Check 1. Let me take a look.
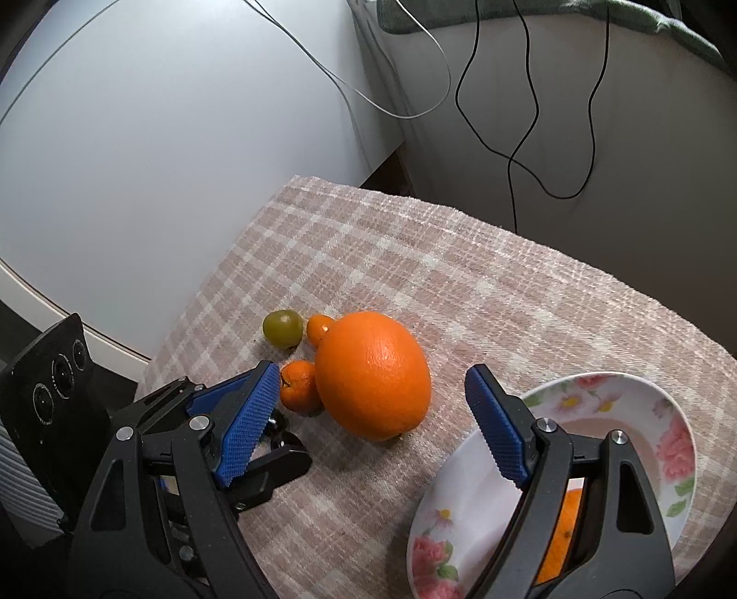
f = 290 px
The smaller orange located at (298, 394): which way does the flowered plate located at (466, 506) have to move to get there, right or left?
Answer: left
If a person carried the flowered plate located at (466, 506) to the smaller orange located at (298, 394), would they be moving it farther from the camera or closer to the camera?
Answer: farther
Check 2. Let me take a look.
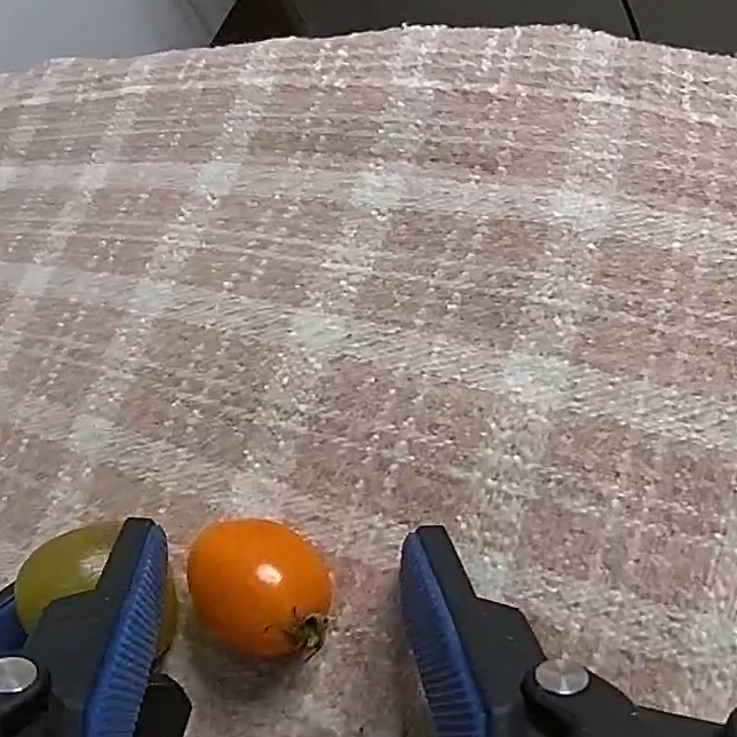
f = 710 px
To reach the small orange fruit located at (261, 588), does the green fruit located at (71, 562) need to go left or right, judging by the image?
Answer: right
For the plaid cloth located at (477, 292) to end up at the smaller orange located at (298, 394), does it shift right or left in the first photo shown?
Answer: left
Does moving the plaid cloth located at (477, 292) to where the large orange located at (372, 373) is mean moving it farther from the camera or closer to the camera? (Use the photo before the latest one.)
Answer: closer
